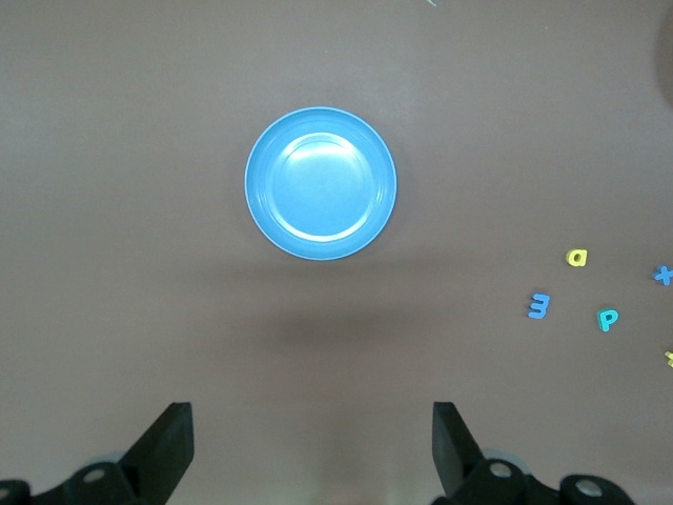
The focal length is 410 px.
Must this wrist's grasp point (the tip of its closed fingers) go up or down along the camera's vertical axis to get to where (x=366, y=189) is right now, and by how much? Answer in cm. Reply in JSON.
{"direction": "up", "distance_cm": 15.3}

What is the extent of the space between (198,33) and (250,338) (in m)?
0.414

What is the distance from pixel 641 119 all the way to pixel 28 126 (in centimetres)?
81.5

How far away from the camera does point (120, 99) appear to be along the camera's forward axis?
0.528 m

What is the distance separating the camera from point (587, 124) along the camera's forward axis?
1.772 ft

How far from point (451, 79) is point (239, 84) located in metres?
0.276

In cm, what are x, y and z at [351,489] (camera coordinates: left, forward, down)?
(-1.9, 64.8, 37.2)

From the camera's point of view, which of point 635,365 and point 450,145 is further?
point 635,365

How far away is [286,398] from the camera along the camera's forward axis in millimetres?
614

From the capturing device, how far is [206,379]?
23.88 inches

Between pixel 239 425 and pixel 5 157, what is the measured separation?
49.6cm

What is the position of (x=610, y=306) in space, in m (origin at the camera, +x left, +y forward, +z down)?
(-0.397, 0.593, 0.073)

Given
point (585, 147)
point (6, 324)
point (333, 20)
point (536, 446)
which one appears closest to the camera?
point (333, 20)

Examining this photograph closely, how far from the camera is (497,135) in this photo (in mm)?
542

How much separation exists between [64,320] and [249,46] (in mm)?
464

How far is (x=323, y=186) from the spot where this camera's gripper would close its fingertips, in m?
0.415

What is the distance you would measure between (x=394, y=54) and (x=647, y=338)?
1.808ft

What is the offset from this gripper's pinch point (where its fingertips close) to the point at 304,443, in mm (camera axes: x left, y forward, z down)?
(44, 466, 227)

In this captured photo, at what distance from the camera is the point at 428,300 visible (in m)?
0.588

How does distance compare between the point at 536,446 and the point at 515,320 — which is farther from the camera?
the point at 536,446

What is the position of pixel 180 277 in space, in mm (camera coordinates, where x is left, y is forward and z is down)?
(226, 576, 28)

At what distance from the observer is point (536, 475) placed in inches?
25.50

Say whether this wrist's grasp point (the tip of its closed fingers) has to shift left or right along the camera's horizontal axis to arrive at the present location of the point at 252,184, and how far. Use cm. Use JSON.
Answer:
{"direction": "left", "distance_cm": 10.3}

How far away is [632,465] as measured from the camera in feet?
2.121

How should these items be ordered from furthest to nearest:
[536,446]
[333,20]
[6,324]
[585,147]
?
[536,446] → [6,324] → [585,147] → [333,20]

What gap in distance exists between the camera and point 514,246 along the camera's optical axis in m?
0.574

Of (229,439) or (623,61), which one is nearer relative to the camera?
(623,61)
